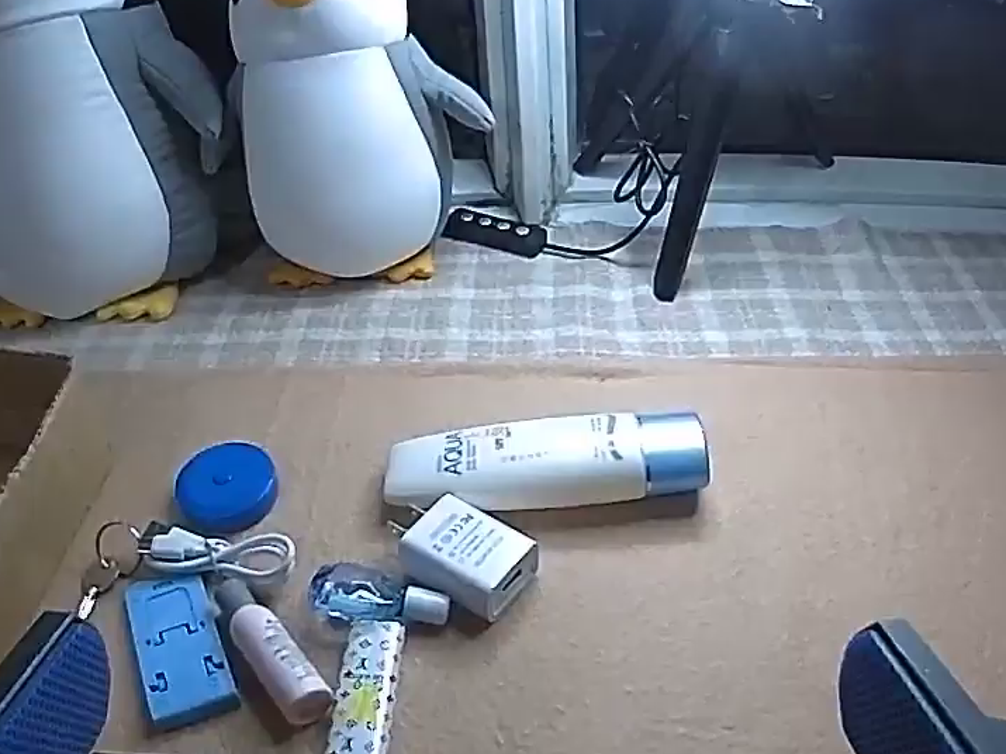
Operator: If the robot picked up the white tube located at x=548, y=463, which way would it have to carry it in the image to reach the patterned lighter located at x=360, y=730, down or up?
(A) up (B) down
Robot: B
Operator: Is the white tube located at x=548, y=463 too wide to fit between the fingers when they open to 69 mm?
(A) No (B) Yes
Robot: A
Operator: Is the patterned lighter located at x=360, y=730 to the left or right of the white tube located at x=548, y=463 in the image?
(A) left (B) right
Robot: A
